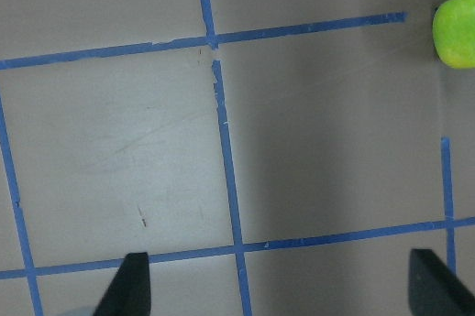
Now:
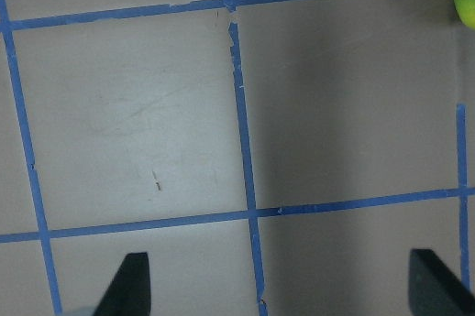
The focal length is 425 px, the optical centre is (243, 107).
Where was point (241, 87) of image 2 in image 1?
[225, 123]
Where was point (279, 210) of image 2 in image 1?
[265, 244]
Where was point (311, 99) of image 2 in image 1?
[295, 134]
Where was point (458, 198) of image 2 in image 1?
[444, 230]
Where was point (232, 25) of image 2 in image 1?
[215, 62]
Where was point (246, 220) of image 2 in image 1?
[232, 255]
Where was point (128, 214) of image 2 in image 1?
[114, 251]
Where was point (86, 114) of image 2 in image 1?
[71, 151]
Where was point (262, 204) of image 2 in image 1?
[249, 239]
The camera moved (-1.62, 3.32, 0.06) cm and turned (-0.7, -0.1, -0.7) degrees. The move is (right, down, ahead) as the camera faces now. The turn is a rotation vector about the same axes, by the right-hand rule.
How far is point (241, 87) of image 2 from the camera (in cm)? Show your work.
Match in image 1: (225, 123)
Lens distortion: small
Without the rotation = (225, 123) rotated by (0.7, 0.1, 0.7) degrees = (226, 118)
Disparity in y = 118 − 87 = 31 px
Pixels from centre = 118 − 107 = 11 px
Depth = (focal length × move down − pixels from centre × move ahead) / disparity = (425 × 3.32 − 11 × 0.06) / 31 = (1411 − 0.66) / 31 = 1410.34 / 31 = 45.5 cm
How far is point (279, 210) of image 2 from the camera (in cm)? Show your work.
Match in image 1: (265, 244)
Lens distortion: small
Without the rotation = (265, 244) rotated by (0.7, 0.1, 0.7) degrees = (264, 239)
Disparity in y = 239 − 210 = 29 px
Pixels from centre = 239 − 107 = 132 px
Depth = (focal length × move down − pixels from centre × move ahead) / disparity = (425 × 3.32 − 132 × 0.06) / 29 = (1411 − 7.92) / 29 = 1403.08 / 29 = 48.4 cm
